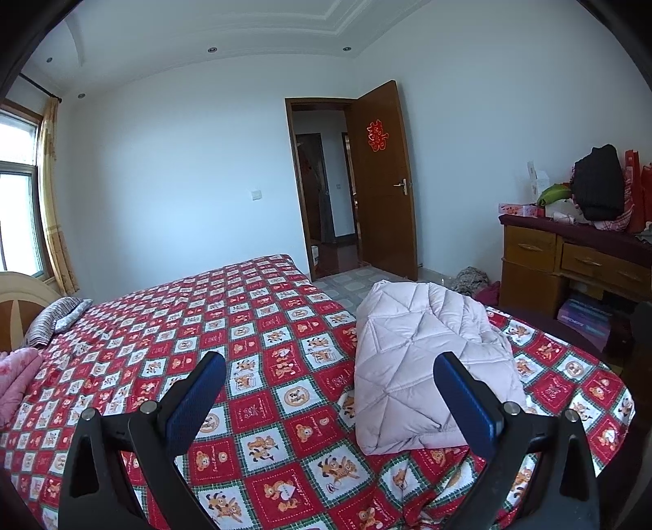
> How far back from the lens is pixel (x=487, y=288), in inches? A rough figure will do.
I'd estimate 53 in.
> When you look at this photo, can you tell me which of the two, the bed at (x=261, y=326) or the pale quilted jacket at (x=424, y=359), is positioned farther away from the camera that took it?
The bed.
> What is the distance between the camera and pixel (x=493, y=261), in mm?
It's about 1548 mm away.
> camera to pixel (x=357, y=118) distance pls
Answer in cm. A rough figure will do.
The depth is 238 cm.
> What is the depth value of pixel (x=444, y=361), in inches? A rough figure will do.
Somewhere near 4 in.
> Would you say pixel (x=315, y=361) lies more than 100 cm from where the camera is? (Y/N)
N
